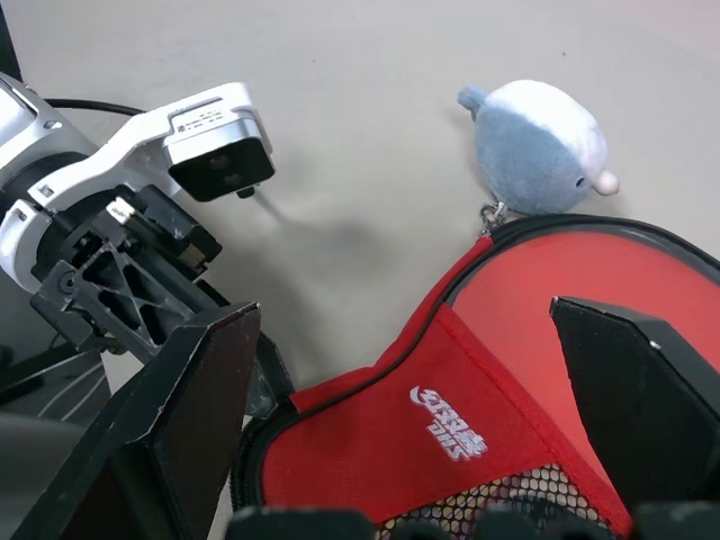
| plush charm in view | 1 |
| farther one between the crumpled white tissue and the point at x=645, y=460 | Not visible |
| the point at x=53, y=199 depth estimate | 151 millimeters |
